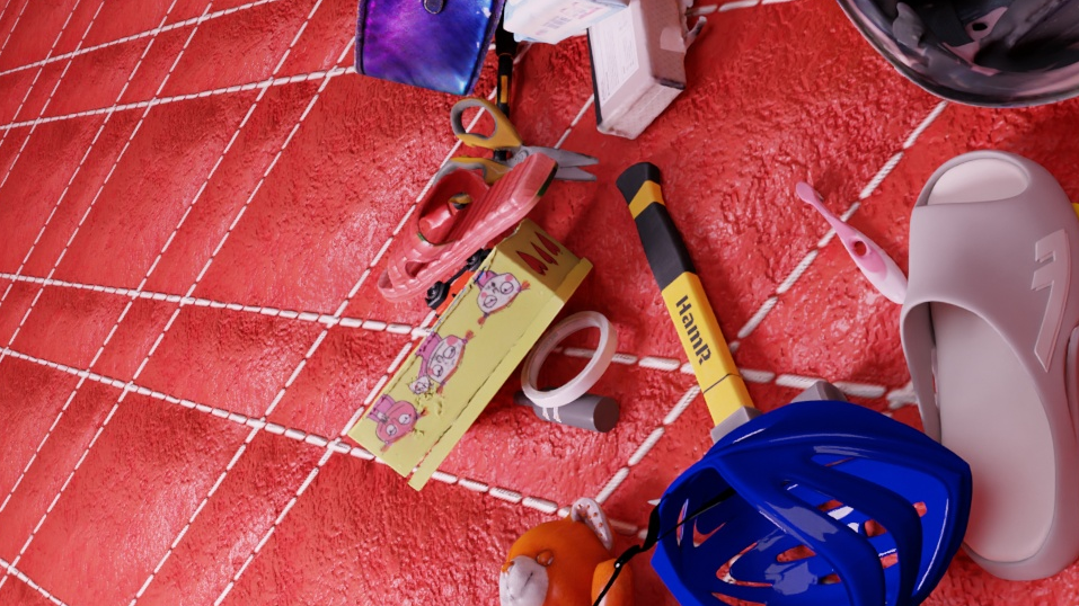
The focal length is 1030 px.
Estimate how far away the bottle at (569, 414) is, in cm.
87.6
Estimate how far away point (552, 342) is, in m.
0.864
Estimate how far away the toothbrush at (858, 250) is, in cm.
73.7
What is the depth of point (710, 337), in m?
0.794
